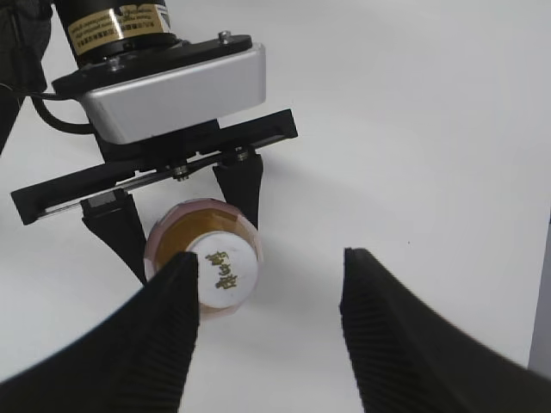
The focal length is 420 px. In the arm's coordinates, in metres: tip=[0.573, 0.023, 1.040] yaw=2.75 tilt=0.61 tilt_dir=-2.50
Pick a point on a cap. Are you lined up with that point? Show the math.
Cap: pixel (223, 274)
Spot straight below the gripper: (233, 267)
Error right in the picture ≈ -0.003 m
Error up in the picture ≈ -0.002 m
Picture right, in the arm's axes = (cos(yaw), sin(yaw)) = (cos(2.75), sin(2.75)) = (-0.924, 0.382)
Picture up, in the arm's axes = (-sin(yaw), cos(yaw)) = (-0.382, -0.924)
Move = error right * picture right + error up * picture up = -0.003 * (-0.924, 0.382) + (-0.002) * (-0.382, -0.924) = (0.004, 0.001) m
Target = tip + move = (0.573, 0.023) + (0.004, 0.001) = (0.577, 0.024) m
Distance to move = sqrt(0.004^2 + 0.001^2) = 0.004 m
Lined up (within 0.02 m)? 0.004 < 0.02, so yes
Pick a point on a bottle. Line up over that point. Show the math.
Bottle: pixel (172, 237)
Spot straight below the gripper: (233, 267)
Error right in the picture ≈ -0.016 m
Error up in the picture ≈ 0.011 m
Picture right, in the arm's axes = (cos(yaw), sin(yaw)) = (cos(2.75), sin(2.75)) = (-0.924, 0.382)
Picture up, in the arm's axes = (-sin(yaw), cos(yaw)) = (-0.382, -0.924)
Move = error right * picture right + error up * picture up = -0.016 * (-0.924, 0.382) + 0.011 * (-0.382, -0.924) = (0.011, -0.016) m
Target = tip + move = (0.573, 0.023) + (0.011, -0.016) = (0.584, 0.007) m
Distance to move = sqrt(0.011^2 + (-0.016)^2) = 0.019 m
Lined up before the move (within 0.02 m)? 0.019 < 0.02, so yes
